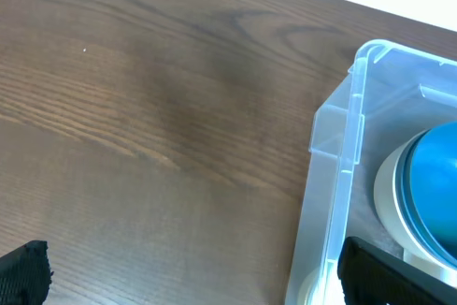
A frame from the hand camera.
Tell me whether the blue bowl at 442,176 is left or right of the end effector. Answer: Right.
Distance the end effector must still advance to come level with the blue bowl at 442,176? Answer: Approximately 25.7 cm.
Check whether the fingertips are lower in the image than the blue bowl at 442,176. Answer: Yes.
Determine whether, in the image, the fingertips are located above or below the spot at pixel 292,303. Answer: Above.
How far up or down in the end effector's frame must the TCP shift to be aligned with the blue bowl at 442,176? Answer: 12.9 cm down.
